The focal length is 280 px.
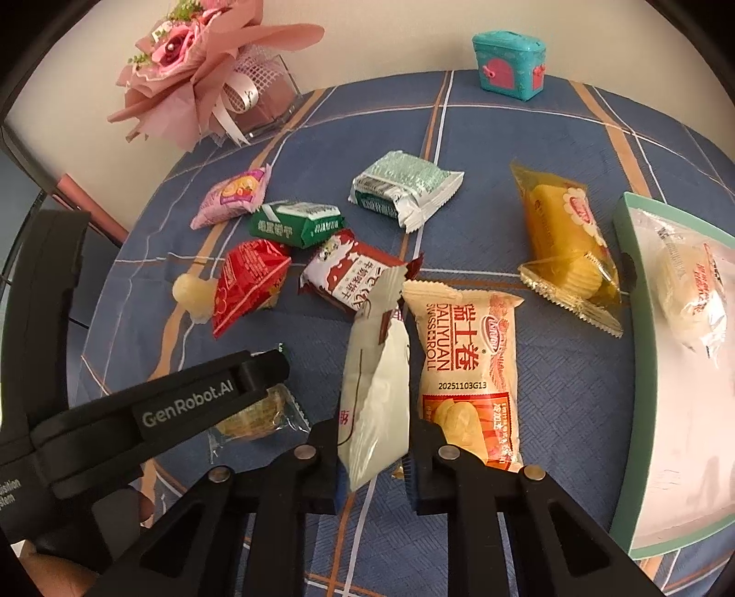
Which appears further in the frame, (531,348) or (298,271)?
(298,271)

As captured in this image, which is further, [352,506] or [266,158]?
[266,158]

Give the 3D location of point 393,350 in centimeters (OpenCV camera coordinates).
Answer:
(0.7, 0.9, 9.3)

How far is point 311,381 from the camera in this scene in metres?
0.175

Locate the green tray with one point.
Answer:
(636,293)

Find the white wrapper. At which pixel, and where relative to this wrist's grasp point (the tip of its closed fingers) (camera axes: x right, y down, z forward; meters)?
[374, 395], offset (-0.001, -0.014, -0.044)

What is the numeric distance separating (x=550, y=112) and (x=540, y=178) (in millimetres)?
193

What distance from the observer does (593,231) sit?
10.7 centimetres

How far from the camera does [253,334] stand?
0.204m

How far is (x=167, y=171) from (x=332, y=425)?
78.5 centimetres

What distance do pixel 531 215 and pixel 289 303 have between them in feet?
0.583

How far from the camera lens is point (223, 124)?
28.0cm

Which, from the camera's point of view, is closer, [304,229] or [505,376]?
[505,376]

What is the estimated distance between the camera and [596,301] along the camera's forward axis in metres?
0.119

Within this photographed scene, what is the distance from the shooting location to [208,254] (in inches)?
10.50

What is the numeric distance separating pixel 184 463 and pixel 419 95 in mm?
479

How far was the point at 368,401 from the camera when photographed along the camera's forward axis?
0.084 meters

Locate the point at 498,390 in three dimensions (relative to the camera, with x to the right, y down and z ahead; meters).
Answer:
(0.057, 0.030, 0.117)

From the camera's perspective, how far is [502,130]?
0.690ft
